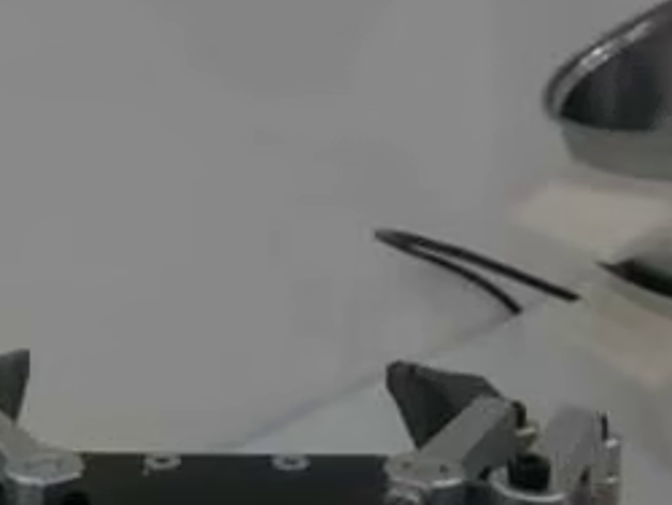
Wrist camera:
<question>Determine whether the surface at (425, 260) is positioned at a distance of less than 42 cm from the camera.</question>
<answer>nope</answer>
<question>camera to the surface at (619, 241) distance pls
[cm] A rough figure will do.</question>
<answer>37</answer>
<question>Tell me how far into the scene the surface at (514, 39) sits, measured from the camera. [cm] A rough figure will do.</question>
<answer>69</answer>
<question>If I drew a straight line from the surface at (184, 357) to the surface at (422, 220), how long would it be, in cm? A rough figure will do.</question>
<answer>21</answer>
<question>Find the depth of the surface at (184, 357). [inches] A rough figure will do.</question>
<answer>25</answer>
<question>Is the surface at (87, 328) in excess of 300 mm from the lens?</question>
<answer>yep</answer>
